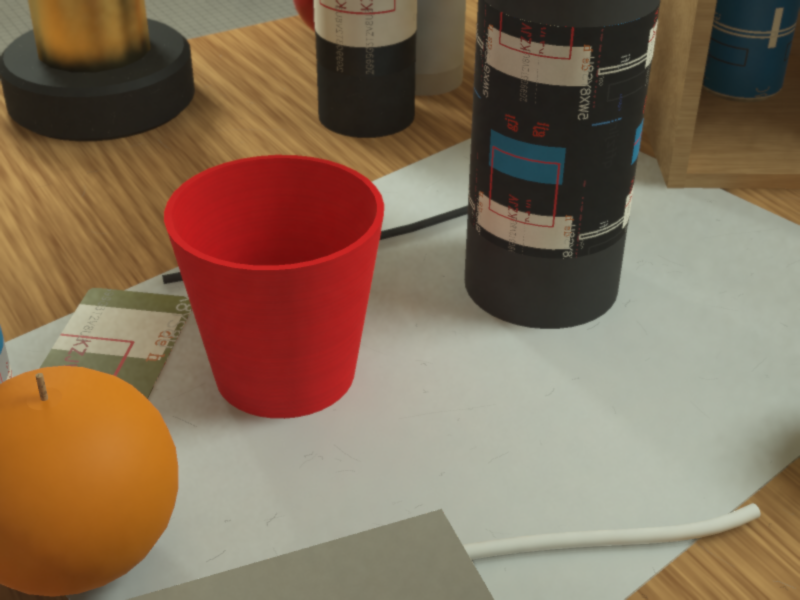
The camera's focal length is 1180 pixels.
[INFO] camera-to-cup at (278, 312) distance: 17.9 in.
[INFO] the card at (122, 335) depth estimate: 21.4 in.
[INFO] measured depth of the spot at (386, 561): 14.9 in.
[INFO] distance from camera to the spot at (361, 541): 15.2 in.
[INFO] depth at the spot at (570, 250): 20.7 in.
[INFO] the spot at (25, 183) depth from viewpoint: 26.0 in.
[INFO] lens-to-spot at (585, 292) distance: 21.4 in.
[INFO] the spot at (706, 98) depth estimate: 28.7 in.
